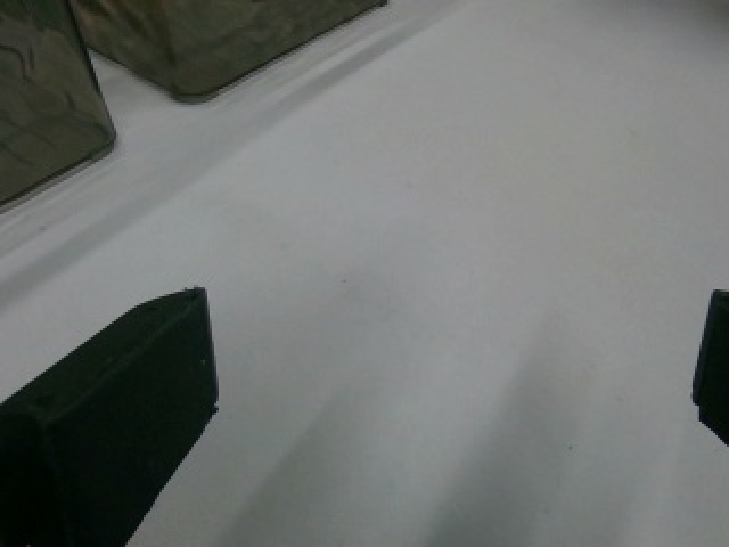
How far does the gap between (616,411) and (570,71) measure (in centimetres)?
19.2

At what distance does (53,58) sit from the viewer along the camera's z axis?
0.493 ft

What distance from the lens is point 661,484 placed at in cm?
12.4

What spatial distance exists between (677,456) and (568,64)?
210 millimetres

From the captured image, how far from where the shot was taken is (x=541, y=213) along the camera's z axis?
0.184m

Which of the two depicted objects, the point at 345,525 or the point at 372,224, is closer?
the point at 345,525

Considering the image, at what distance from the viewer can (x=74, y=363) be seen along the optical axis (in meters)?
0.066

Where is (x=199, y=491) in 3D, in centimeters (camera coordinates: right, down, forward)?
(-3.8, 5.0, 11.7)

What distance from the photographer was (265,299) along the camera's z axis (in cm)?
15.1

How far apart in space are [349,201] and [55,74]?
9.6cm

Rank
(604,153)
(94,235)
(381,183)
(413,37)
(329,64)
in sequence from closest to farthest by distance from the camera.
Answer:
(94,235) → (381,183) → (604,153) → (329,64) → (413,37)

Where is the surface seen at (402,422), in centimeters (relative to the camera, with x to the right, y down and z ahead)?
(1.0, 4.0, 13.0)

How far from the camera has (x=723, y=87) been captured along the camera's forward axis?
261 mm

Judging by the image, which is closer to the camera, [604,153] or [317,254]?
[317,254]

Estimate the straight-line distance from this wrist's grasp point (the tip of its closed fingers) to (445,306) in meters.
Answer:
0.044

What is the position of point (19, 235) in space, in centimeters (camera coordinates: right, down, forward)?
(-10.4, -1.1, 15.8)

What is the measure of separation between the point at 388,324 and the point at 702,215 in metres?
0.146

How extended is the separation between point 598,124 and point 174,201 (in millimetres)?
189

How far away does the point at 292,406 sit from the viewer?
5.16 inches

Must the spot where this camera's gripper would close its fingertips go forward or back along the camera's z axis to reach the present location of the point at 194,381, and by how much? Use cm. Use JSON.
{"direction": "back", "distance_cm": 2.9}

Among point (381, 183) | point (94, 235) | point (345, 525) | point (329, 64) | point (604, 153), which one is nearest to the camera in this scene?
point (345, 525)

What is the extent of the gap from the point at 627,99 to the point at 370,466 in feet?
0.742

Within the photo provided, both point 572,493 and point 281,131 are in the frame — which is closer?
point 572,493

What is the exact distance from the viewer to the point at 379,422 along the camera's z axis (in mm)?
130

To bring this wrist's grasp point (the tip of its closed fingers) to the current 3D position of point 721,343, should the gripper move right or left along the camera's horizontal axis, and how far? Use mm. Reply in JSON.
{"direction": "right", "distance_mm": 36}

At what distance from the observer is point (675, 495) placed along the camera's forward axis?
123mm

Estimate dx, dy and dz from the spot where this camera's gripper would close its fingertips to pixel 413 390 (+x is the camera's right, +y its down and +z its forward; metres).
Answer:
(-0.007, 0.026, 0.025)
